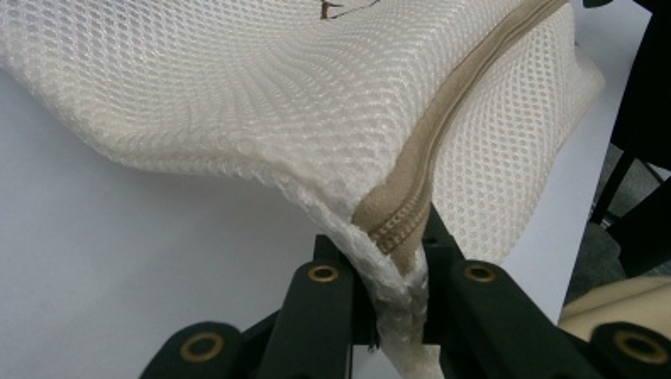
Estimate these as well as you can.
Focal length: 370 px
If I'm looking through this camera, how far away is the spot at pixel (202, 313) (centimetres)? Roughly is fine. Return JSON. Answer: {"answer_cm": 12}
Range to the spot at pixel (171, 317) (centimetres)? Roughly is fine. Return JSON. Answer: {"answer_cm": 11}
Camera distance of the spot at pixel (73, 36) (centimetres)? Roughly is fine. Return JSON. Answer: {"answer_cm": 13}
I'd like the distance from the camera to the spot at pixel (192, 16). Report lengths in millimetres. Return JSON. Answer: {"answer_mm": 171}
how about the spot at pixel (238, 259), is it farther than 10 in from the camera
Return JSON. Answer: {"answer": false}
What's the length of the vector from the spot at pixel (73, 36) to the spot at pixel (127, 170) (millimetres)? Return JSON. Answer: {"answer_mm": 48}
